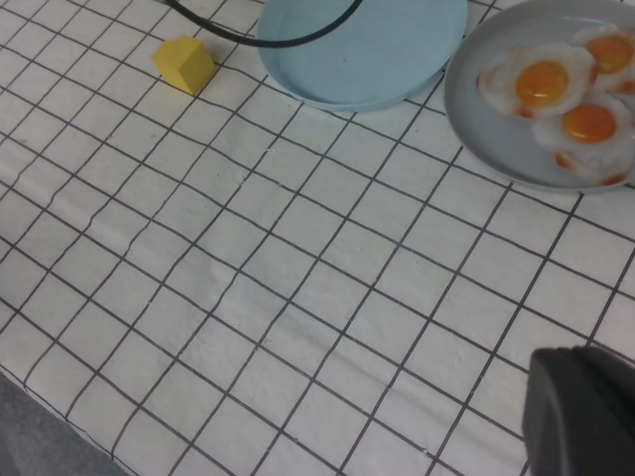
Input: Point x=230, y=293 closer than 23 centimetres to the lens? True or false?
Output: false
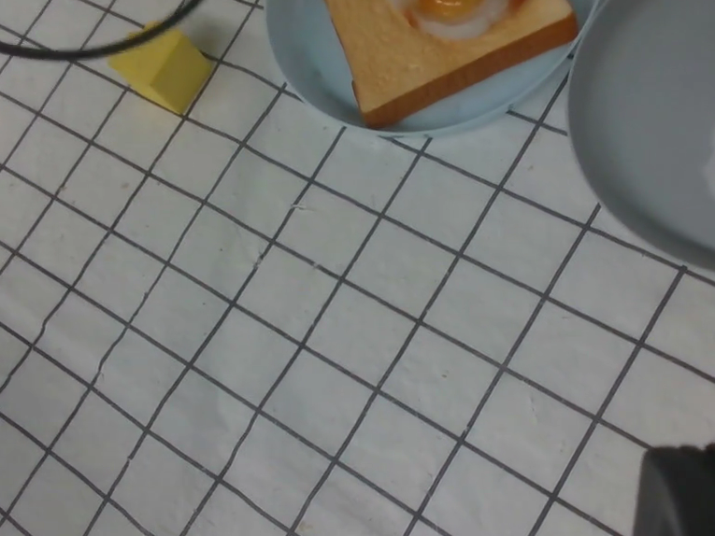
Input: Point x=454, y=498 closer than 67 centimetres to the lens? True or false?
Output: true
